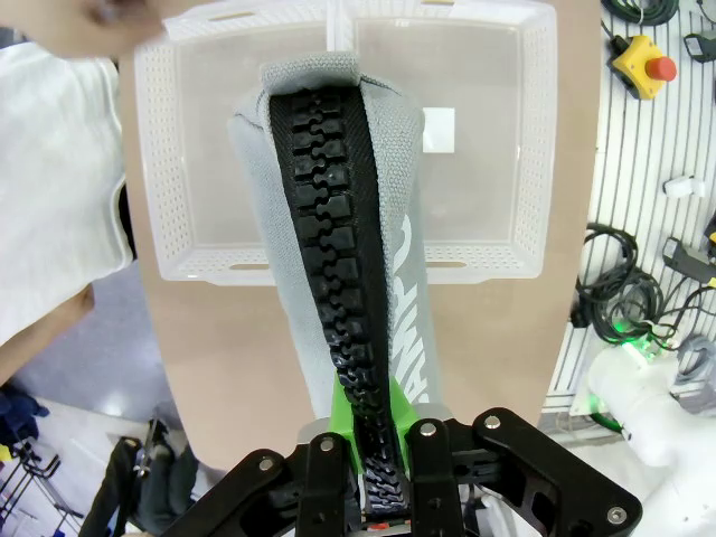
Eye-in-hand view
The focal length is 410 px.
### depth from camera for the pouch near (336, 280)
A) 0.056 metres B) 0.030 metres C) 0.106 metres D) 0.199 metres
C

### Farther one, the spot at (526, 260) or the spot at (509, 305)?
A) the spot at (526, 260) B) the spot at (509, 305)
B

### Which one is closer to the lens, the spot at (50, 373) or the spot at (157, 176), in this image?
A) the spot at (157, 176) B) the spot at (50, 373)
A

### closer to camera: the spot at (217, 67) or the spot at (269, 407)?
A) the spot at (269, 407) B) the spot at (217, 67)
B

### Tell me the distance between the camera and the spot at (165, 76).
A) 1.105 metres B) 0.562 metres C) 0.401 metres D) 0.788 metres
C

